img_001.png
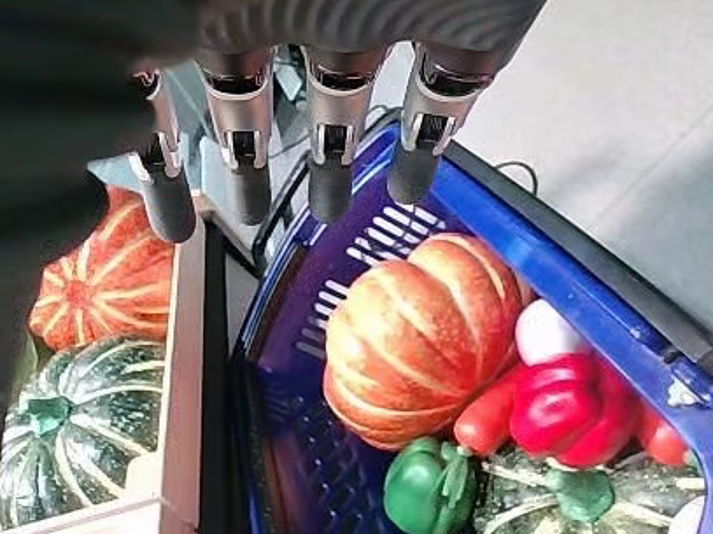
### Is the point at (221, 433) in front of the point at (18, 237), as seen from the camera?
no

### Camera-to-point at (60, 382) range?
0.492 m

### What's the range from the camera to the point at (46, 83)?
0.053 m

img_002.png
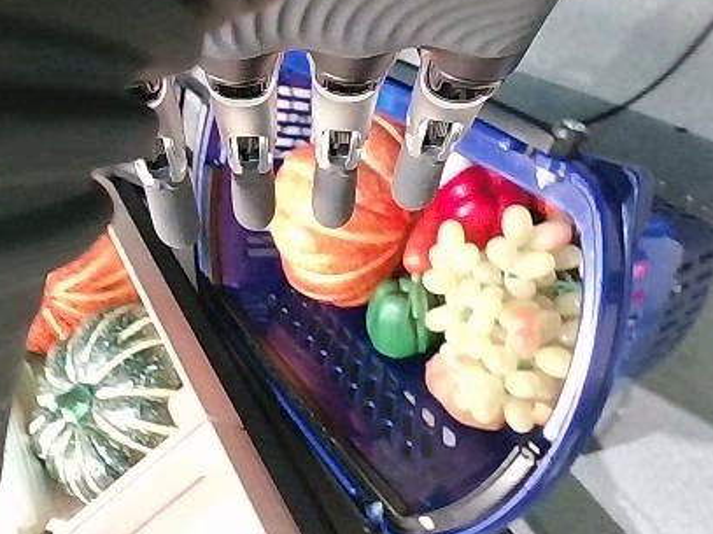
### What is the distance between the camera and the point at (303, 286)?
0.593 m

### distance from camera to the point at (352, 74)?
0.139 m

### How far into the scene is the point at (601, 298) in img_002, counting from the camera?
0.313 m

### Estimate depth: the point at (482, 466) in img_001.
0.480 m

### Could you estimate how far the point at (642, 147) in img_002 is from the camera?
0.624 m

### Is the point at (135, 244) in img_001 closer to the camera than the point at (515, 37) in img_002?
no

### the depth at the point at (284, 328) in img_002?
0.613 m

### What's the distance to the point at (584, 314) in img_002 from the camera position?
0.321 m

